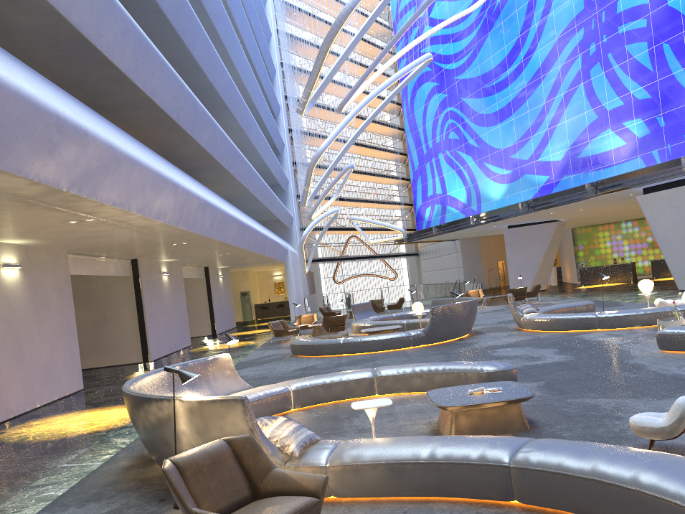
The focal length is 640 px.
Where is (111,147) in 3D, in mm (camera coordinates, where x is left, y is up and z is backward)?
(3330, 1573, -9255)

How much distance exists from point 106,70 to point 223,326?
21551mm

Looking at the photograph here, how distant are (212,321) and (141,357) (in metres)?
10.8

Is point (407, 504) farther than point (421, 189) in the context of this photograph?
No

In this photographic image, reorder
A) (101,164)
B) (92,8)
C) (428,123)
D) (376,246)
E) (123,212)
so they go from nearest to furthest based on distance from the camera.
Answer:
(101,164) → (92,8) → (123,212) → (428,123) → (376,246)

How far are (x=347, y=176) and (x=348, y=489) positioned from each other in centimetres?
3139

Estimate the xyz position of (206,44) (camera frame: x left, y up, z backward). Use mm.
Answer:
(3918, 6105, -18588)

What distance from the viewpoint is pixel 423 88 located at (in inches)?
1717

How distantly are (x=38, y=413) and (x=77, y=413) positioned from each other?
1162 millimetres

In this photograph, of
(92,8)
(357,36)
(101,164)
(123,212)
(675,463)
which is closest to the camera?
(675,463)

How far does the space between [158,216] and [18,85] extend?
18.7 feet

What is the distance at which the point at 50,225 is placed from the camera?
1124 cm

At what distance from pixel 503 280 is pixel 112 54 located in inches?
1715

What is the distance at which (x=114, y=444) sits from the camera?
345 inches

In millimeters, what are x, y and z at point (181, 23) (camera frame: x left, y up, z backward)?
(4042, 5866, -16292)

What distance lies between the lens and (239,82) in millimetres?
30376

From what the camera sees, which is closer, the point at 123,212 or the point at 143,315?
the point at 123,212

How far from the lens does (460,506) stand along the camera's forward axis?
4913 millimetres

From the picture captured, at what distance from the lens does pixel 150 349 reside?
20.9m

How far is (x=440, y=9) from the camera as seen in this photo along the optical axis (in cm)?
4037

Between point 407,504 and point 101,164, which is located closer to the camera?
point 407,504

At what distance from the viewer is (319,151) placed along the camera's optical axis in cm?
2893

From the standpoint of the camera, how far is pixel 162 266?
23572mm
